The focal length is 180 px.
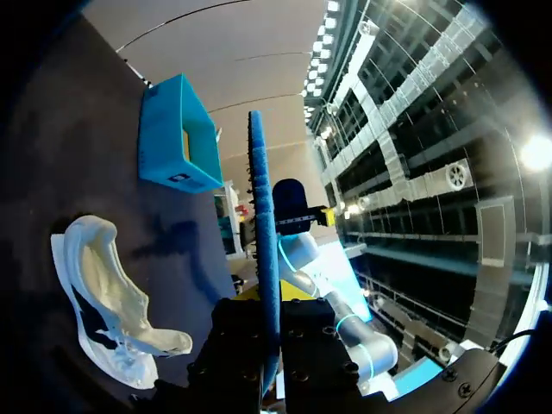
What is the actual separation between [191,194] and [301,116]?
2324 millimetres

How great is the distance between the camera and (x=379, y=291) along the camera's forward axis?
5.797m

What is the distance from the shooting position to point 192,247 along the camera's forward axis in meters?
0.605

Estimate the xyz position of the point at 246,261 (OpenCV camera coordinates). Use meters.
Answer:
(-0.348, 0.629, 2.208)

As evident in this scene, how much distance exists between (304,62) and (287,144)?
1.390m

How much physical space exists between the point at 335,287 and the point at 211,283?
1.452 meters

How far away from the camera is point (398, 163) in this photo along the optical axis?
3937 mm

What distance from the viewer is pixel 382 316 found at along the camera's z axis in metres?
5.372

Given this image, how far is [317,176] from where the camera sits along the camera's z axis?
259.7 cm

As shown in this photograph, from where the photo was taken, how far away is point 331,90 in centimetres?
561.3

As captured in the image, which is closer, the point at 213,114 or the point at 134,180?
the point at 134,180

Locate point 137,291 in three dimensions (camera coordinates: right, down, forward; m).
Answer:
(-0.179, 0.105, 0.173)

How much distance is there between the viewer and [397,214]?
4.888 meters

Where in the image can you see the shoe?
(104, 302)

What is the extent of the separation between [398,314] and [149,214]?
7.228 m

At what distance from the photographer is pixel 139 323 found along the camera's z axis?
0.160 meters

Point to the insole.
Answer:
(265, 250)

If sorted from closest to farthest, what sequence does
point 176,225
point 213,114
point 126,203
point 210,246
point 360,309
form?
point 126,203 → point 176,225 → point 210,246 → point 360,309 → point 213,114
